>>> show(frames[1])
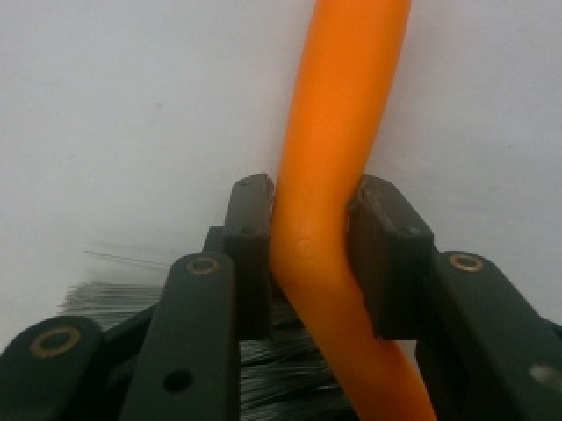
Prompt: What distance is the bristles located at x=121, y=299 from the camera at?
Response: 10.6 cm

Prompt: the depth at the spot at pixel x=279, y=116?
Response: 11.5 cm

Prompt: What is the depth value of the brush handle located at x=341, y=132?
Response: 8.5 cm

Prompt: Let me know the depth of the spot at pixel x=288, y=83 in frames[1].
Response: 11.7 cm

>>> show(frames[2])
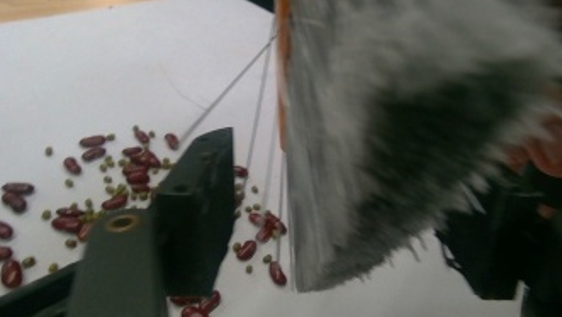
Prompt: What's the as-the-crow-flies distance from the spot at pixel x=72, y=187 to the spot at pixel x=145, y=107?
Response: 10.0 cm

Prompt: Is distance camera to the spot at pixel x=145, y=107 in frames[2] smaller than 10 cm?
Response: nope

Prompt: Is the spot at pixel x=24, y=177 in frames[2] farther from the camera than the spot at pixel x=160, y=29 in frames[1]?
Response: yep

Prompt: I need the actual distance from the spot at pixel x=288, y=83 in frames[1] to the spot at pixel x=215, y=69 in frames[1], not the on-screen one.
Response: 2.4 cm

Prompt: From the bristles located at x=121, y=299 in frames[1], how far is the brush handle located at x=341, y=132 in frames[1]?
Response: 7.5 cm

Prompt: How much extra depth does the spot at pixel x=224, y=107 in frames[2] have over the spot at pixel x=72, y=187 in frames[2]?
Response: 10.3 cm

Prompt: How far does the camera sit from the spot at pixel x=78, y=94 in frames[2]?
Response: 30.5 cm

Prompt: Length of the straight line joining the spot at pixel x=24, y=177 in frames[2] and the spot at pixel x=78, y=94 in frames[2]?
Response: 9.8 cm

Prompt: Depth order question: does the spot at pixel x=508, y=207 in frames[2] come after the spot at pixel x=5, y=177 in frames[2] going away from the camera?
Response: nope

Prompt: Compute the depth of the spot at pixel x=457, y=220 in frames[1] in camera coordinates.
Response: 10.6 cm

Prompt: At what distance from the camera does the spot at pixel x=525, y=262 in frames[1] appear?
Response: 10.3 cm

